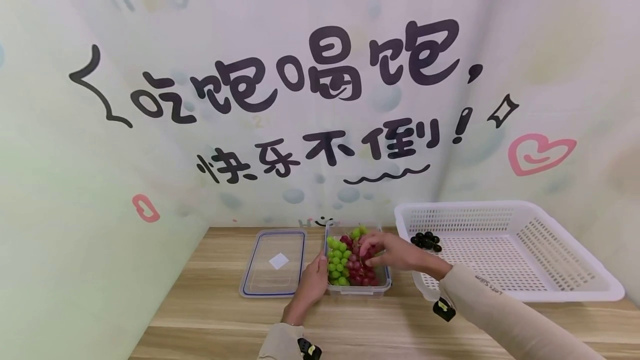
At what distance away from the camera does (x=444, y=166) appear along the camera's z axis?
21.60 inches

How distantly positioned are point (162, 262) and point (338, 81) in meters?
0.662

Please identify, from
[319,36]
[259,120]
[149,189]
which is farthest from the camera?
[149,189]

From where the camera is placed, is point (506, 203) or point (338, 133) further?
point (506, 203)

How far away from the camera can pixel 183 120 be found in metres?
0.488

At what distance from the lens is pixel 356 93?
17.53 inches

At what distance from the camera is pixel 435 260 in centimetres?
40.0

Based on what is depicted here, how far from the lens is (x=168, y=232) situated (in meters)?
0.638

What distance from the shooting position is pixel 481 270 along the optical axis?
1.839 ft

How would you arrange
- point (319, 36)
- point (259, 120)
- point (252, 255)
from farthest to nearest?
point (252, 255) → point (259, 120) → point (319, 36)

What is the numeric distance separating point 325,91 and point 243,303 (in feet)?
1.751

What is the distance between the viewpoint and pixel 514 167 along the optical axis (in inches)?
22.04

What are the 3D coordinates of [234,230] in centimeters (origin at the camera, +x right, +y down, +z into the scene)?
(-27.7, 17.7, 76.0)

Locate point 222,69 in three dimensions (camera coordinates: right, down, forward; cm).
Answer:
(-17.1, -21.2, 41.5)

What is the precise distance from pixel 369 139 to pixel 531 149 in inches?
14.34

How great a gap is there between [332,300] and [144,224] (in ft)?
1.671

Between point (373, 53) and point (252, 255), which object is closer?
point (373, 53)

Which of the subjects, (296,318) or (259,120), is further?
(259,120)

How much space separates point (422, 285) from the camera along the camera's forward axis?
44.9 cm

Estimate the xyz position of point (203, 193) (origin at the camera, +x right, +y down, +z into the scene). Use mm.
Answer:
(-316, 41, 644)

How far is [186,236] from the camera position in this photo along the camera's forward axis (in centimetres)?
66.7

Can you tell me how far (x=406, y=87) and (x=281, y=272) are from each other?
1.763 ft

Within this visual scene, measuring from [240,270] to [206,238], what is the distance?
199 millimetres
